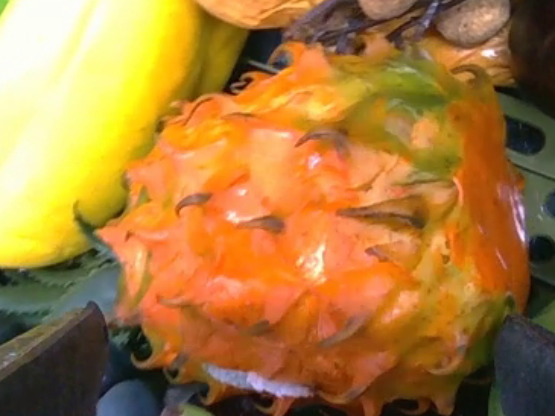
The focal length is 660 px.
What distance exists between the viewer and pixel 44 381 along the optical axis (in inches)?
4.64

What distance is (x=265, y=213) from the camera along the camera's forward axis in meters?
0.138

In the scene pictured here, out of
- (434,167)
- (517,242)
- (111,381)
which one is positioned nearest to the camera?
(434,167)

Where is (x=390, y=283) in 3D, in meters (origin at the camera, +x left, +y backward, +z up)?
(-0.023, -0.132, -0.015)

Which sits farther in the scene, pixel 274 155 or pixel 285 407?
pixel 285 407

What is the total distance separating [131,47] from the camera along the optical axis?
17.9 cm

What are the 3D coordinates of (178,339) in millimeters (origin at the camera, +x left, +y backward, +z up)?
(22, -151, -30)

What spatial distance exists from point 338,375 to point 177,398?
0.061 metres

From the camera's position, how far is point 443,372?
0.468ft

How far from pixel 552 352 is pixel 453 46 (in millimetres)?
98

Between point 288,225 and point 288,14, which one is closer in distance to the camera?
point 288,225

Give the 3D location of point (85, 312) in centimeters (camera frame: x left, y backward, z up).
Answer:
(4.2, -14.5, -2.3)

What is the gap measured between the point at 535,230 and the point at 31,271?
173 mm

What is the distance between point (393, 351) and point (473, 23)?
93 millimetres

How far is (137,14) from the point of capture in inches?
6.98

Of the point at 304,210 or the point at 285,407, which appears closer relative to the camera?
the point at 304,210

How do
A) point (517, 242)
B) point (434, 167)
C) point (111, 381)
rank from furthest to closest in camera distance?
point (111, 381)
point (517, 242)
point (434, 167)

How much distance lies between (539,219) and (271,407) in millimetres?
107

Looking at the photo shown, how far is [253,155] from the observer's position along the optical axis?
5.59 inches

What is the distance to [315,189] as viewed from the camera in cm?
13.5

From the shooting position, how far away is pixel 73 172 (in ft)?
0.632

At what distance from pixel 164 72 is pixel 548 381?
12.6 cm

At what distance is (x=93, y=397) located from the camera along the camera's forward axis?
0.144m
